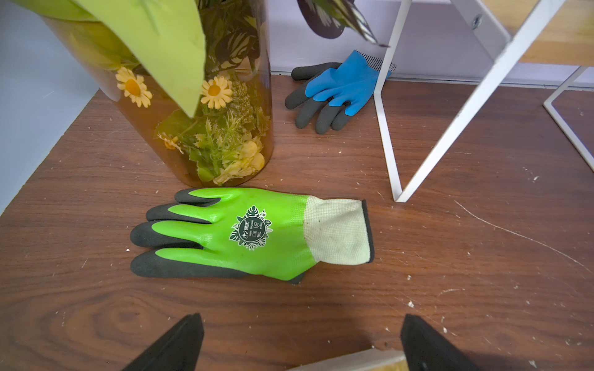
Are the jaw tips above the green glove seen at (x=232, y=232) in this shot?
No.
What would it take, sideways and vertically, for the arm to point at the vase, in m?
0.081 m to the left, 0.036 m up.
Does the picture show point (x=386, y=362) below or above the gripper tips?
Below.
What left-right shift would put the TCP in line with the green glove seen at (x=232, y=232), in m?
0.066 m to the left.
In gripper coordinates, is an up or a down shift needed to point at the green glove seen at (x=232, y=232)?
Down.
